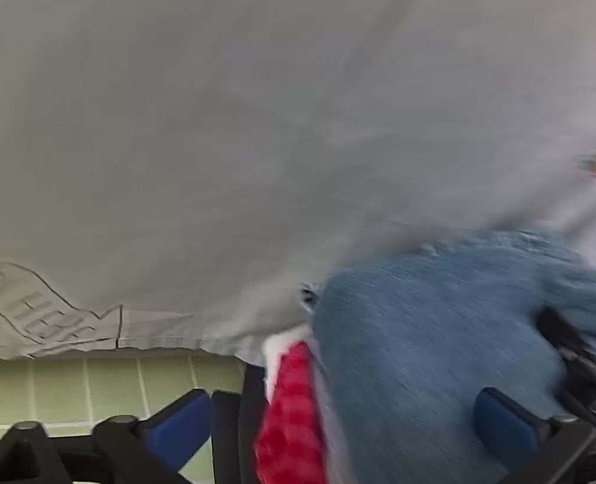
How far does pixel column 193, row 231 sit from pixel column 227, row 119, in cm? My estimate is 5.2 centimetres.
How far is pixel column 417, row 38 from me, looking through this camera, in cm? 12.1 centimetres, roughly.
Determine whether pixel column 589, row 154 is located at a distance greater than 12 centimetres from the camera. Yep
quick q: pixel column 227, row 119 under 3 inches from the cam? Nope
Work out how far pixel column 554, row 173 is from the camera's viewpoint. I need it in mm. Roughly 197 millimetres.
